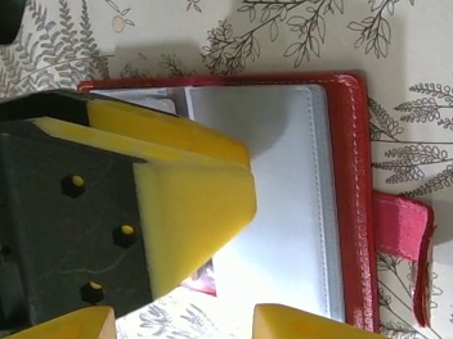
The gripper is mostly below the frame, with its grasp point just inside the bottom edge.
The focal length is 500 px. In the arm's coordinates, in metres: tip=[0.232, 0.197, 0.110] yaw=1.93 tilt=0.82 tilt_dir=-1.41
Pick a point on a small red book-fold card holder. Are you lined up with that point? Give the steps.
Small red book-fold card holder: pixel (350, 189)
Going straight down, the gripper lands at: (408, 183)
Offset right in the image ~ -0.015 m
Offset up in the image ~ -0.004 m
Image right, in the arm's axes = (cos(yaw), sin(yaw)) = (cos(1.93), sin(1.93)) = (-0.352, 0.936)
Image up, in the arm's axes = (-sin(yaw), cos(yaw)) = (-0.936, -0.352)
Move = offset right * image right + offset up * image up = -0.015 * (-0.352, 0.936) + (-0.004) * (-0.936, -0.352) = (0.009, -0.013) m
Goal = tip + move = (0.232, 0.197) + (0.009, -0.013) = (0.241, 0.184) m
Length of the move = sqrt(0.009**2 + (-0.013)**2) = 0.016 m
Lined up (within 0.02 m)? 0.016 < 0.02, so yes
